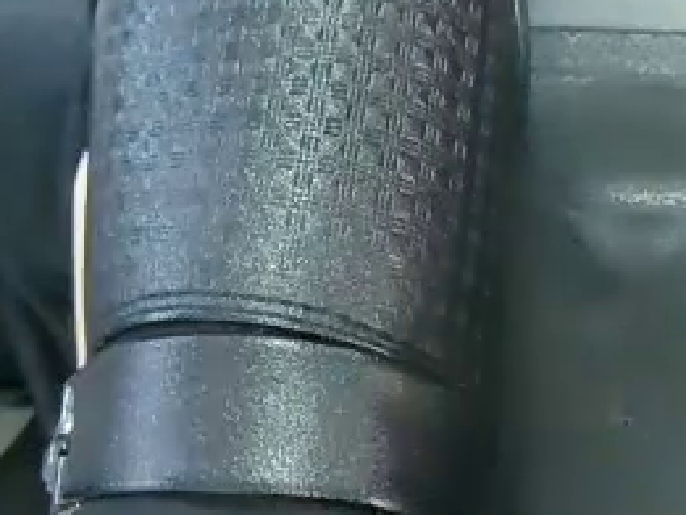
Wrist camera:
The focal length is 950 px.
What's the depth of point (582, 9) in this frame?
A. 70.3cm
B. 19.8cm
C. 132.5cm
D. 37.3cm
B.
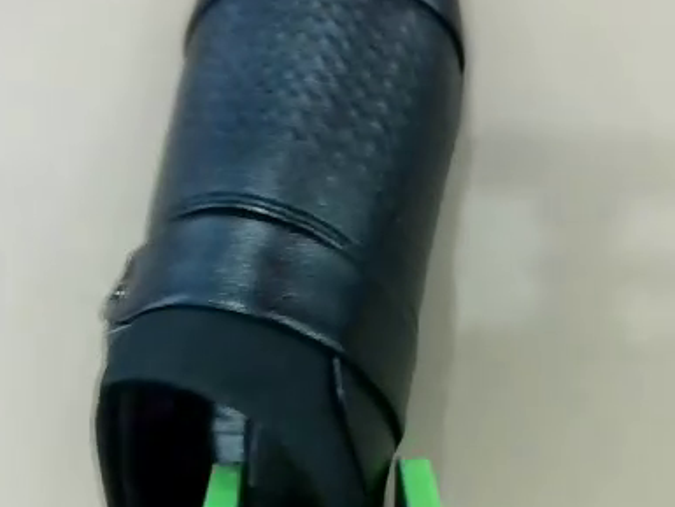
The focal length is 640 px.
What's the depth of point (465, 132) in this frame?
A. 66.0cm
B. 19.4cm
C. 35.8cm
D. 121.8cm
B.
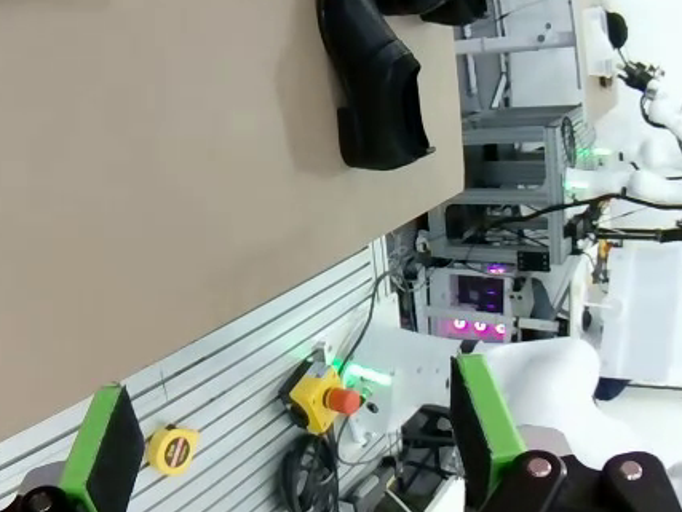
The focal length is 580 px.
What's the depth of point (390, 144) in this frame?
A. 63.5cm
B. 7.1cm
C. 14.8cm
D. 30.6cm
A.
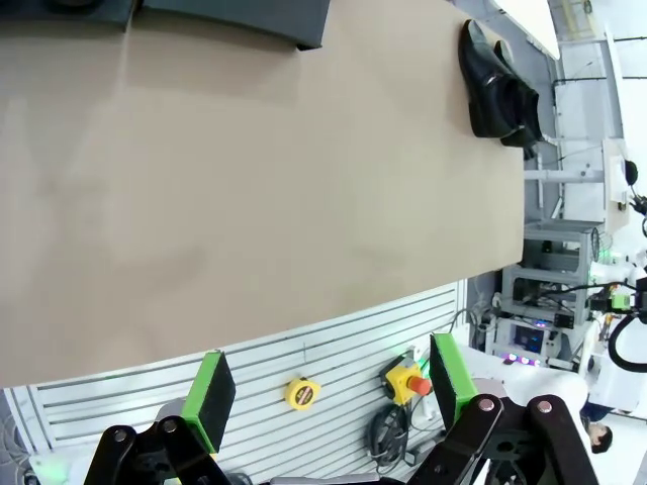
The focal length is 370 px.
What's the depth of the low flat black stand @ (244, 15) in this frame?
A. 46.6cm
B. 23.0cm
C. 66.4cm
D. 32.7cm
D.
